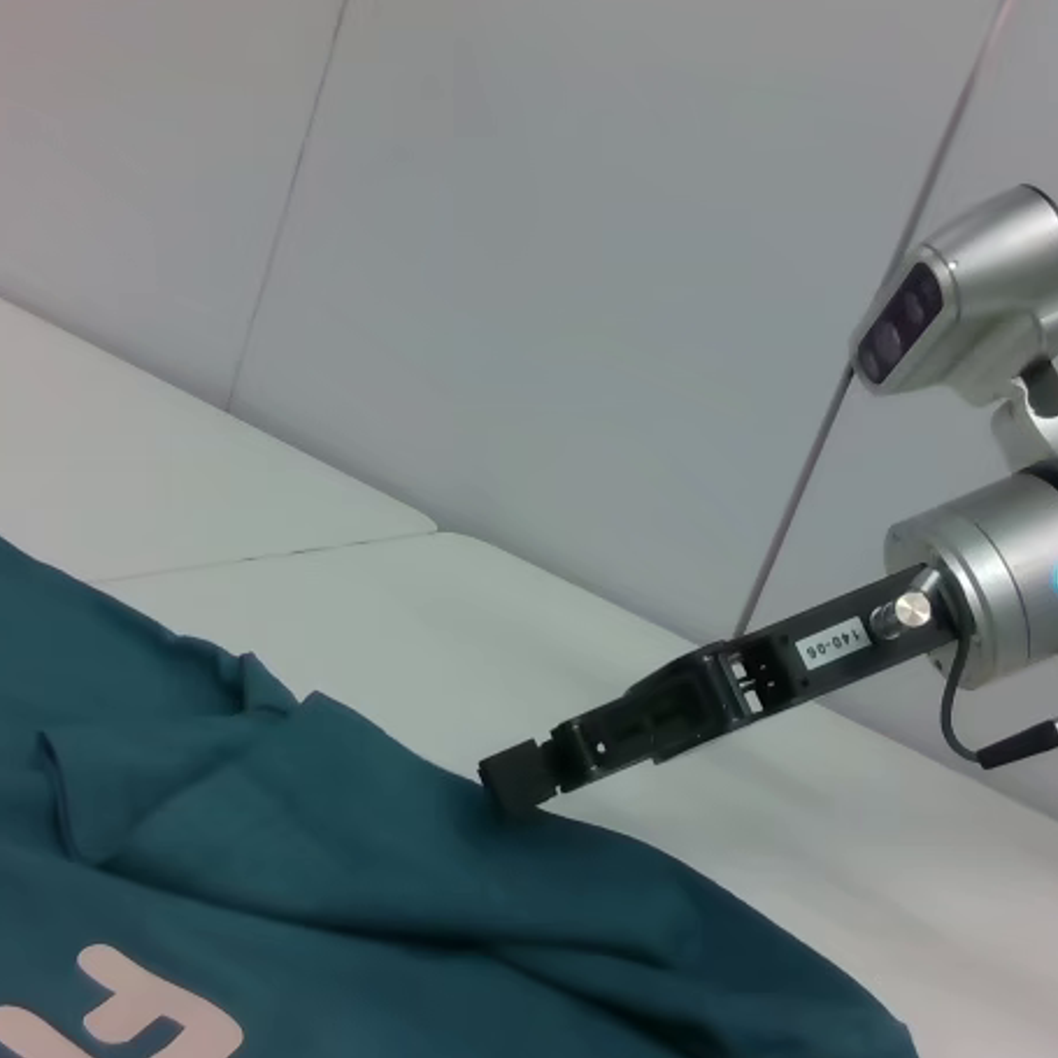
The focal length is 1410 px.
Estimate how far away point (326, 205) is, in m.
0.910
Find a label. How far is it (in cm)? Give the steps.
Position in the image: (842, 638)
Edges: (803, 657), (867, 629)
Apparent span = √((867 − 803)² + (657 − 629)²) = 70 px
True span ≈ 2.2 cm
Depth = focal length × true span ÷ apparent span = 1410 × 2.2 ÷ 70 = 44.3 cm
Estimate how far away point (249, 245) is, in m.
0.940
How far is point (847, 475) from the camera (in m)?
0.775
